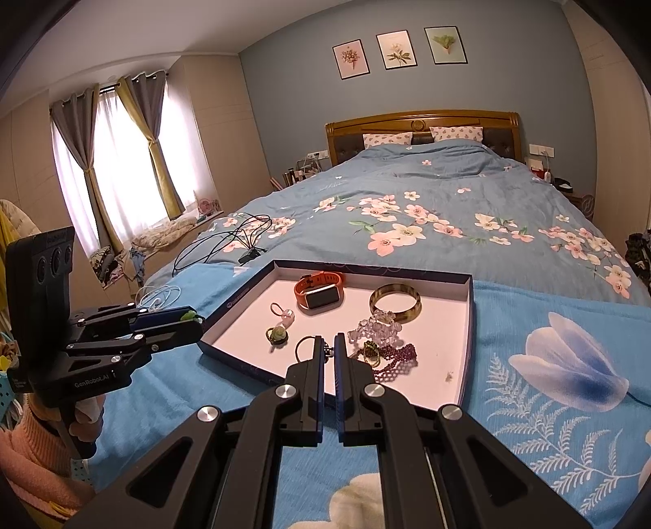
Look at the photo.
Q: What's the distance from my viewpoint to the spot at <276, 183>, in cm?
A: Around 284.1 centimeters
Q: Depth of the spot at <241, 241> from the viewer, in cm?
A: Around 90.5 centimeters
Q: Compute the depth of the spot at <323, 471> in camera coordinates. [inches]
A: Around 5.9 inches
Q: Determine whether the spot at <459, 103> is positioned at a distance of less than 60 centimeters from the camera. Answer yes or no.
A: No
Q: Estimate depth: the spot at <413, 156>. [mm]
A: Around 1561 millimeters
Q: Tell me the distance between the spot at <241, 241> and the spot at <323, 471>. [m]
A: Around 0.873 meters
